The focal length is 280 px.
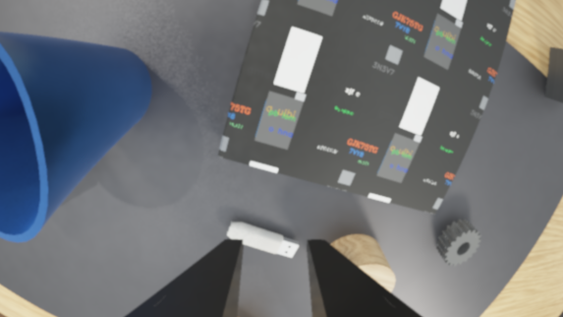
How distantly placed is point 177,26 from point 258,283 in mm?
186

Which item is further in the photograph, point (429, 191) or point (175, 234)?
point (175, 234)

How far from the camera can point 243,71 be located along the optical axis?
0.13m

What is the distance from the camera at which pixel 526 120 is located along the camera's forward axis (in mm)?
163

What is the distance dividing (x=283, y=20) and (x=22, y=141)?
0.14 m

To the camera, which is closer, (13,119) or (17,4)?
(13,119)

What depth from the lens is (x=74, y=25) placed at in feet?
0.42

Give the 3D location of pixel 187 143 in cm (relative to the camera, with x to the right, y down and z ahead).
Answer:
(-5.6, -0.9, 16.1)

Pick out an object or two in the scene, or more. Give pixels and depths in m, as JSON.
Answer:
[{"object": "book", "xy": [368, 86], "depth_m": 0.133}, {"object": "cup", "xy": [61, 115], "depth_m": 0.062}, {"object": "plug", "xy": [262, 239], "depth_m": 0.179}, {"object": "gear", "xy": [455, 239], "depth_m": 0.181}]

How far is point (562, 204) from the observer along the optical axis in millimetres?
201

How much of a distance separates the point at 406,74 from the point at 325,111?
47 millimetres

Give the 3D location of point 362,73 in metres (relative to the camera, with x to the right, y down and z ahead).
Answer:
(0.039, -0.042, 0.131)

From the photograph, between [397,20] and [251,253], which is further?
[251,253]

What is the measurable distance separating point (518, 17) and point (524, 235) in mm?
211

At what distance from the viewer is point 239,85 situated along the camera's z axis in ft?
0.43

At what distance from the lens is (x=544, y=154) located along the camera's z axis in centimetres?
17.5

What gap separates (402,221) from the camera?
18.9 centimetres

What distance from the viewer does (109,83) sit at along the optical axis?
3.72 inches
